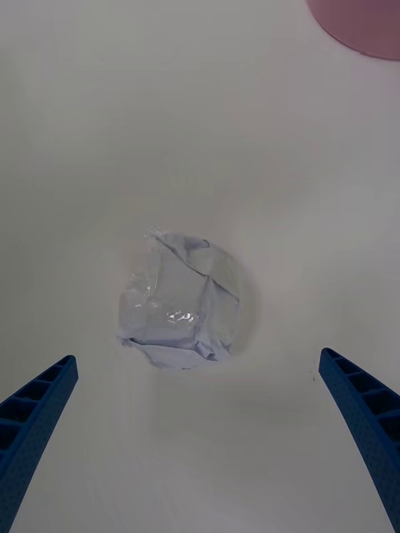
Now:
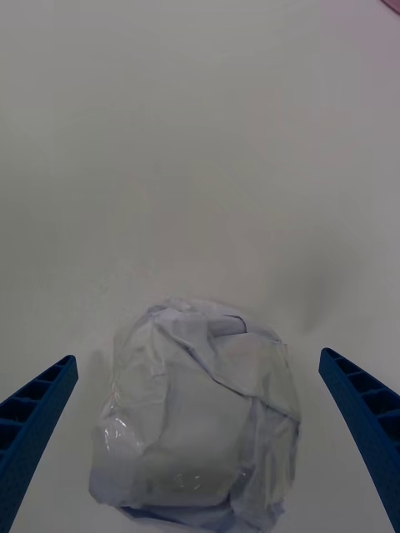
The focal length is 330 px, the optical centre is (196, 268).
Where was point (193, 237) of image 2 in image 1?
[185, 202]
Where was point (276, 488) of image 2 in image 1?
[222, 331]
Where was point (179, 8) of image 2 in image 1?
[180, 42]
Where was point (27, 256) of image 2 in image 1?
[72, 214]
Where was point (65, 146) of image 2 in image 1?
[98, 141]
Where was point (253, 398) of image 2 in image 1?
[208, 276]
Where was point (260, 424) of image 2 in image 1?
[212, 291]
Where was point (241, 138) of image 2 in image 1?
[220, 134]
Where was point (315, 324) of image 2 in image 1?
[267, 261]
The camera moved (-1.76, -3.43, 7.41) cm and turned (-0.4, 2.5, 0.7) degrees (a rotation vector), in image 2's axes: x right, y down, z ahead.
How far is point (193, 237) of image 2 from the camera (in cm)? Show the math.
Match in image 1: (185, 202)
Lens distortion: small
Without the rotation = (185, 202) rotated by (0.4, -2.5, -0.7) degrees = (170, 200)
Parallax in y = 200 - 237 = -37 px
Pixels from centre = 200 - 268 = -68 px
Depth = (focal length * move down - pixels from centre * move ahead) / parallax = (330 * (-3.43) - (-68) * 7.41) / (-37) = (-1131.9 - (-503.88)) / (-37) = -628.02 / (-37) = 17.0 cm
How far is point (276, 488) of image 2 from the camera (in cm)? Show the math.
Match in image 1: (222, 331)
Lens distortion: small
Without the rotation = (222, 331) rotated by (0.4, -2.5, -0.7) degrees = (208, 328)
Parallax in y = 328 - 488 = -160 px
Pixels from centre = 328 - 268 = 60 px
Depth = (focal length * move down - pixels from centre * move ahead) / parallax = (330 * (-3.43) - 60 * 7.41) / (-160) = (-1131.9 - 444.6) / (-160) = -1576.5 / (-160) = 9.9 cm
